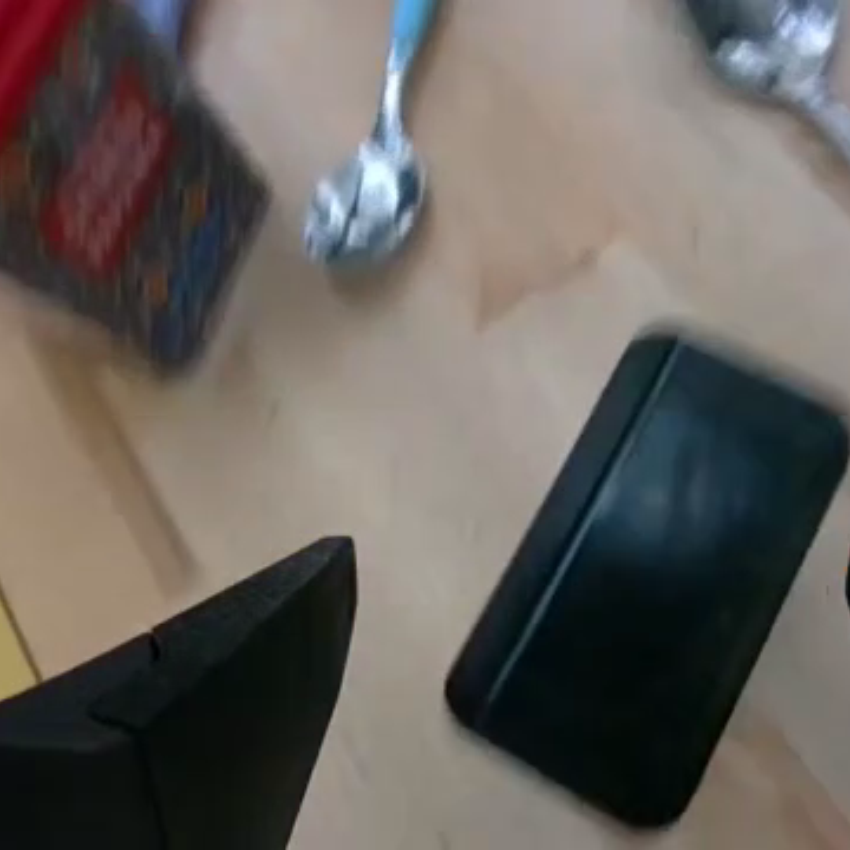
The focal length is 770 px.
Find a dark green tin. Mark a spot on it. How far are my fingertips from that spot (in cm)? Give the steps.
Where the fingertips would meet: pixel (604, 567), depth ≈ 11.0 cm
Dark green tin: pixel (657, 574), depth ≈ 8.9 cm
Forward = object depth − fingertip depth = 8.9 − 11.0 = -2.1 cm
Right of the fingertips ≈ 0.4 cm
Down from the fingertips ≈ -0.3 cm
Distance = √(forward² + right² + down²) = √((-2.1)² + 0.4² + (-0.3)²) = 2.2 cm
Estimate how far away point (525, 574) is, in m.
0.091
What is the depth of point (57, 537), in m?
0.186
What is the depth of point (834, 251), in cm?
18.8
